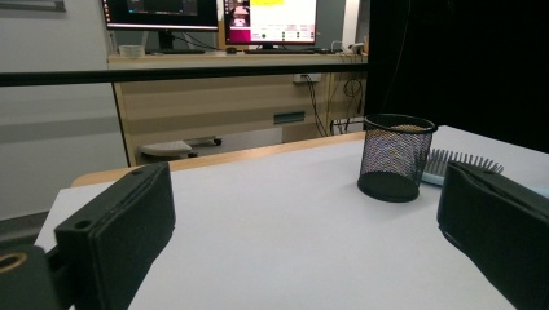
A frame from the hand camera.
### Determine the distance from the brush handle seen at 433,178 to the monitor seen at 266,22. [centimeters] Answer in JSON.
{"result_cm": 160.7}

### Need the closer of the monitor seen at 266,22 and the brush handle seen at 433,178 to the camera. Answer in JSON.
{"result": "brush handle"}

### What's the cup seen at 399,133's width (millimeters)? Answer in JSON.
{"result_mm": 77}

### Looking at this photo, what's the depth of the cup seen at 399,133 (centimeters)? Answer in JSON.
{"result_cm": 33.0}

